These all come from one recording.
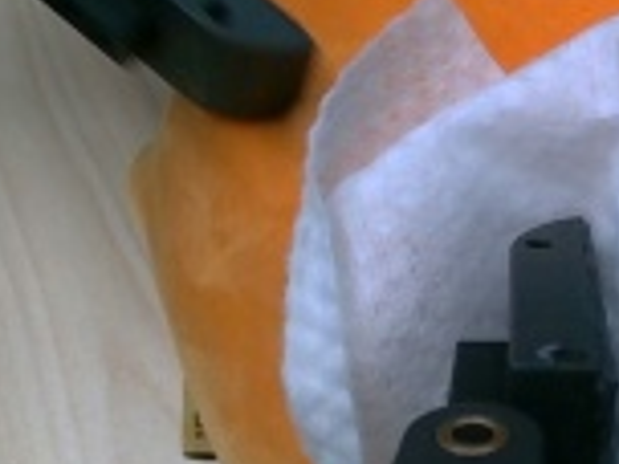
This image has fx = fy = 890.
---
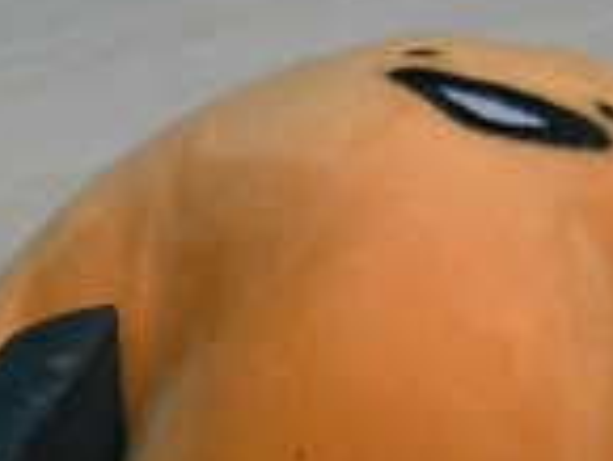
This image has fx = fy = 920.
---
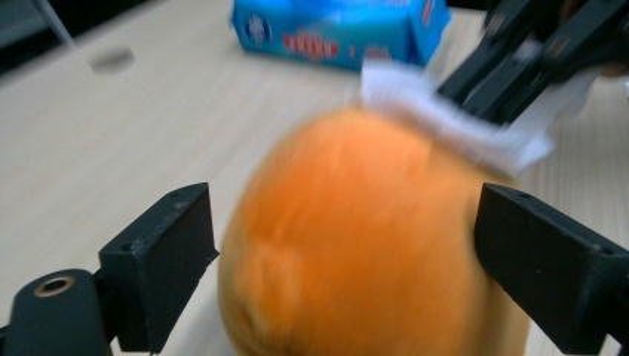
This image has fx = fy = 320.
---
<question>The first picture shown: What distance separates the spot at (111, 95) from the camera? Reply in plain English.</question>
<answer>Around 10.8in.</answer>
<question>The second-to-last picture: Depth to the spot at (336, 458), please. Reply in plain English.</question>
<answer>I'd estimate 3.3in.</answer>
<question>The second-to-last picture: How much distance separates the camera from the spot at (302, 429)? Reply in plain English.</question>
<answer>About 3.3in.</answer>
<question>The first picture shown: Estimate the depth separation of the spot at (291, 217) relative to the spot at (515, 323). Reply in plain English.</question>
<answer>That's about 1.3in.</answer>
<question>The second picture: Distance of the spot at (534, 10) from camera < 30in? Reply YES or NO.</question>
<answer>YES</answer>
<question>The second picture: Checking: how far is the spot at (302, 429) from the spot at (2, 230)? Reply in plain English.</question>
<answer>Around 7.6in.</answer>
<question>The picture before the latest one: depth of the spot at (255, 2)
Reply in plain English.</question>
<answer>14.9in.</answer>
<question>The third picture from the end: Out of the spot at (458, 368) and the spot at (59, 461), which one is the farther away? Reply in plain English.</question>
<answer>The spot at (59, 461) is the more distant one.</answer>
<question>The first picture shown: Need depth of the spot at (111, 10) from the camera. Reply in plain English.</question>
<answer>Around 5.0in.</answer>
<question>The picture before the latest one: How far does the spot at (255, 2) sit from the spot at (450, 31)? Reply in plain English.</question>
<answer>Somewhere around 3.1in.</answer>
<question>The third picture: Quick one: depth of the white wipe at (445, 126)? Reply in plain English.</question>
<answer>Maybe 5.0in.</answer>
